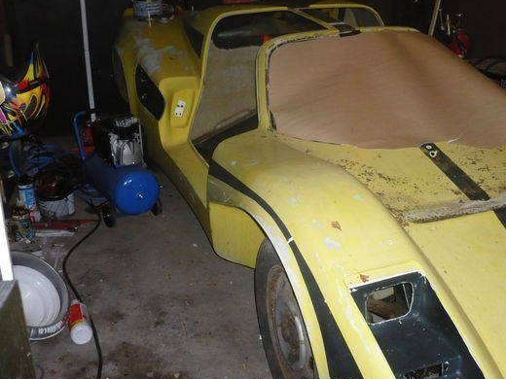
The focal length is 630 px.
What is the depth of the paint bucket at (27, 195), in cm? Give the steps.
Edges: (24, 176), (29, 210)
True size ≈ 21.3 cm
Apparent size = sqrt((29 - 24)^2 + (210 - 176)^2) = 34 px
Distance = focal length * true size / apparent size = 630 * 21.3 / 34 = 394.7 cm
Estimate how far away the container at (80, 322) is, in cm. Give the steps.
Edges: (73, 300), (84, 344)
True size ≈ 18.7 cm
Apparent size = sqrt((84 - 73)^2 + (344 - 300)^2) = 45 px
Distance = focal length * true size / apparent size = 630 * 18.7 / 45 = 261.8 cm
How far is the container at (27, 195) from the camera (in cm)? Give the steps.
Edges: (25, 175), (30, 210)
True size ≈ 21.9 cm
Apparent size = sqrt((30 - 25)^2 + (210 - 175)^2) = 35 px
Distance = focal length * true size / apparent size = 630 * 21.9 / 35 = 394.2 cm
